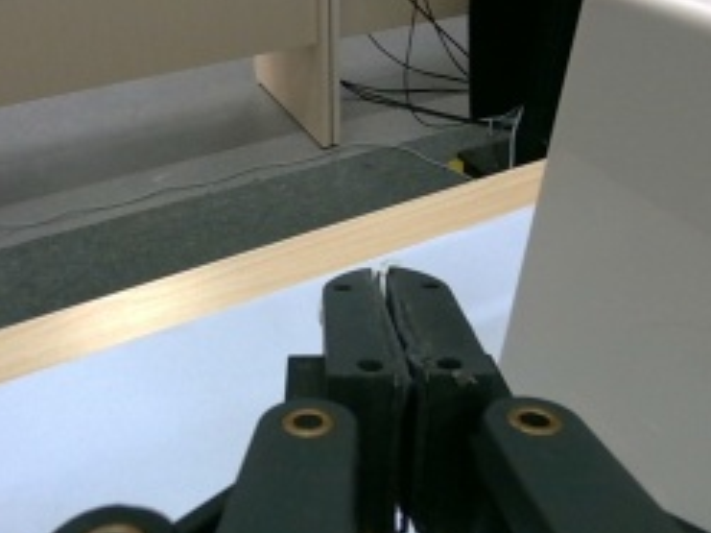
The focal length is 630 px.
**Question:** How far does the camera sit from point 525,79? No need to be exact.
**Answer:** From the lens, point 525,79 is about 160 centimeters away.

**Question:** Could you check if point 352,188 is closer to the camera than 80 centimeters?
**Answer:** No.

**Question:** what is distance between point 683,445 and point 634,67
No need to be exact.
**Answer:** From point 683,445 to point 634,67 it is 11 centimeters.

